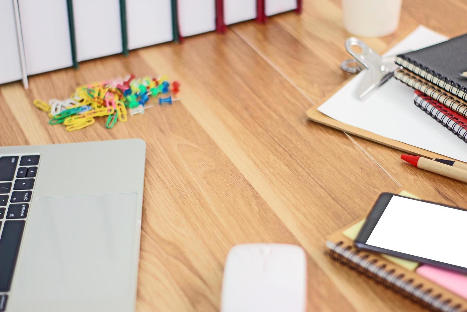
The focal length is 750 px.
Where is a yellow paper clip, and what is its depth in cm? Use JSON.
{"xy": [81, 124], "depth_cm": 74.6}
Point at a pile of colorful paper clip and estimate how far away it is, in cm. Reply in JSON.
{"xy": [108, 101], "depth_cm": 75.9}
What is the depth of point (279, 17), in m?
0.898
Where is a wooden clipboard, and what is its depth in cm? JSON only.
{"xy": [366, 133], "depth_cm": 71.3}
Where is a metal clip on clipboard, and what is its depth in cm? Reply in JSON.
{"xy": [370, 63], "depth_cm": 78.2}
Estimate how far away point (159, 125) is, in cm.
74.6
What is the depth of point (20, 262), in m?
0.606
